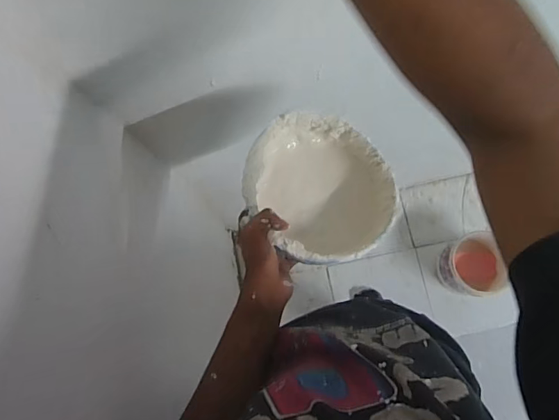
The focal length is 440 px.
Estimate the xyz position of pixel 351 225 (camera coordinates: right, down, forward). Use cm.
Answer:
(9.6, 2.1, 58.2)

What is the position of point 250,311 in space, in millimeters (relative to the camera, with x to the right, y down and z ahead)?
(-30, 108, 472)

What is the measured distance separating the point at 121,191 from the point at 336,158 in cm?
29.2

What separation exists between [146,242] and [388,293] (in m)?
0.89

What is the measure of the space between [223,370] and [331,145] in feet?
1.01

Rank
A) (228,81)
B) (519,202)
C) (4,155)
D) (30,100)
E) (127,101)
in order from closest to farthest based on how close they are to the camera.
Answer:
(519,202) → (4,155) → (30,100) → (127,101) → (228,81)

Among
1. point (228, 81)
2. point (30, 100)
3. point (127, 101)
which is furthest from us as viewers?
point (228, 81)

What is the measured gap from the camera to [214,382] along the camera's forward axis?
0.45m

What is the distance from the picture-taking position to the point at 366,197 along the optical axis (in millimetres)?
585

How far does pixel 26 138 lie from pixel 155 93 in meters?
0.20

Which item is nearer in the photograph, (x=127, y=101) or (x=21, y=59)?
(x=21, y=59)

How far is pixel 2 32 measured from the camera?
0.39m

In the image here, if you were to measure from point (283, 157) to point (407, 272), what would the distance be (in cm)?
87.7

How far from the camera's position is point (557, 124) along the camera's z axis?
0.774 ft

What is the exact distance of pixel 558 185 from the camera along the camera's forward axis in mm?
233

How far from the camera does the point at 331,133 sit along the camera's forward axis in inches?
22.73

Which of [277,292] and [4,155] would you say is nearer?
[4,155]

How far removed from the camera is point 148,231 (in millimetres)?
684

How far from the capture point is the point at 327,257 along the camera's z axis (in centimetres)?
49.5

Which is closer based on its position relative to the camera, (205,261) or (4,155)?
(4,155)

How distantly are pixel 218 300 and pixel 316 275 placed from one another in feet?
2.53

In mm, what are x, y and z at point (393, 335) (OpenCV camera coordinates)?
(123, 135, 469)

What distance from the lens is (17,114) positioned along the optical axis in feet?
1.32
